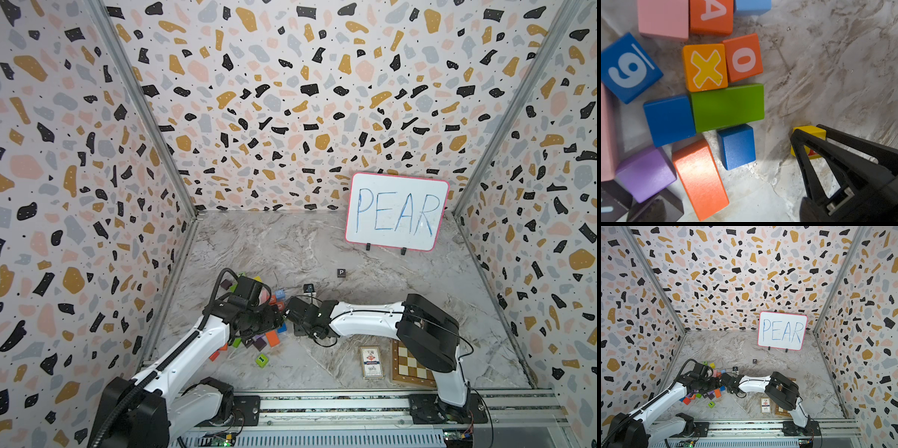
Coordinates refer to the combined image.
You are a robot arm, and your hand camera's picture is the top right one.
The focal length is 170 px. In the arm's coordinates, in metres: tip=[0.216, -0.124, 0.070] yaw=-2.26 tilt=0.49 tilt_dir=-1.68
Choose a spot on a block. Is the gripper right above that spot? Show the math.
Block: pixel (710, 6)
Where the gripper would land: (710, 168)
Offset right in the picture ≈ 0.003 m
Offset up in the picture ≈ 0.111 m
Picture right, in the arm's axes = (cos(yaw), sin(yaw)) = (cos(-2.26), sin(-2.26)) = (-0.636, -0.772)
Picture up, in the arm's axes = (-sin(yaw), cos(yaw)) = (0.772, -0.636)
Move = offset right · picture right + offset up · picture up = 0.003 · (-0.636, -0.772) + 0.111 · (0.772, -0.636) = (0.084, -0.073) m
Goal = tip + move = (0.216, -0.124) + (0.084, -0.073) = (0.300, -0.197) m
Length of the move = √(0.084² + (-0.073)²) = 0.111 m
Lined up (within 0.02 m)? 0.111 ≥ 0.02, so no
